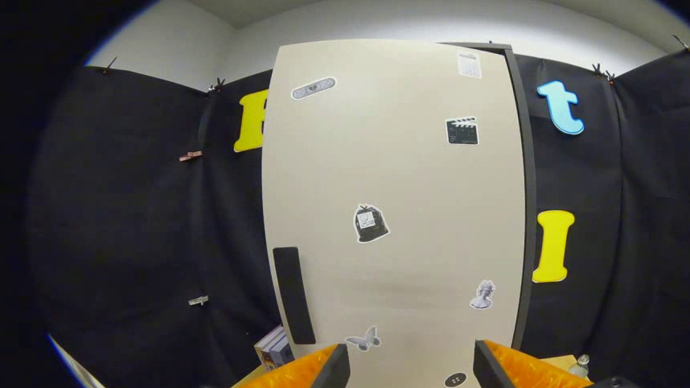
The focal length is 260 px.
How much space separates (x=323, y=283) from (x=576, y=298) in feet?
3.14

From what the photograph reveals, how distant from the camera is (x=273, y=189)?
0.30 metres

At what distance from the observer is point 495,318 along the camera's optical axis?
0.28 m

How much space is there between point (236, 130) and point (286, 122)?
745 mm

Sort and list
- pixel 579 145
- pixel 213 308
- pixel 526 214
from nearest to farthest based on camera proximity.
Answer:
pixel 526 214 < pixel 579 145 < pixel 213 308

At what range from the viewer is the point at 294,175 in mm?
304

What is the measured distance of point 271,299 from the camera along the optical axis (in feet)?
2.87

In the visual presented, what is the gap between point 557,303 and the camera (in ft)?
2.08

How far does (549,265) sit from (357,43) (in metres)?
0.93

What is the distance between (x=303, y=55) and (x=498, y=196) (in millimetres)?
339

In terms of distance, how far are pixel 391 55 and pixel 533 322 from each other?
103.0 centimetres

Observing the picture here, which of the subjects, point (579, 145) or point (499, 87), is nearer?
point (499, 87)

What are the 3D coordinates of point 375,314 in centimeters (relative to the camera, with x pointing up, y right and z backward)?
(-16.8, 3.1, -29.1)

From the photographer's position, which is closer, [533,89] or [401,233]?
[401,233]

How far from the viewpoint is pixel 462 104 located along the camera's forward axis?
0.30 meters

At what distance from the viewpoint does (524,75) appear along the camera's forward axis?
76.1cm

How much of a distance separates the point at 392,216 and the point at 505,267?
0.569 ft

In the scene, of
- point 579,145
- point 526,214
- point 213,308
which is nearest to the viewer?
point 526,214

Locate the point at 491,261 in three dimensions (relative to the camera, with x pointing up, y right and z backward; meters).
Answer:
(-0.096, 0.186, -0.289)

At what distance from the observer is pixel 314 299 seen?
294 millimetres

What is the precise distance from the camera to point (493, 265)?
28.8 centimetres

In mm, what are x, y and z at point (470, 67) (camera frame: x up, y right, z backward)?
(220, 161, -309)
